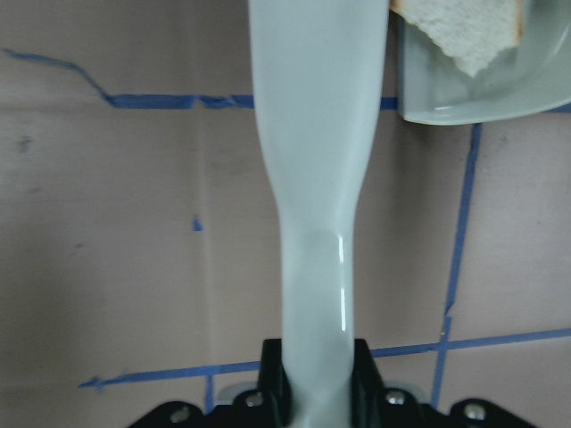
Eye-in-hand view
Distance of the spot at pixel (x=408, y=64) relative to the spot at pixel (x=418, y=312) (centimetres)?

23.2 centimetres

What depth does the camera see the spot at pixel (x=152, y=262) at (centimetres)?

34.0 centimetres

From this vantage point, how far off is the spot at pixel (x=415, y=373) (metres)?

0.431 metres

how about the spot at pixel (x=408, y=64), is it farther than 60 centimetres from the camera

No

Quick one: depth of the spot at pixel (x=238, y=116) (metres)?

0.316 metres

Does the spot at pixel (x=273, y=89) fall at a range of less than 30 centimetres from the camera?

Yes

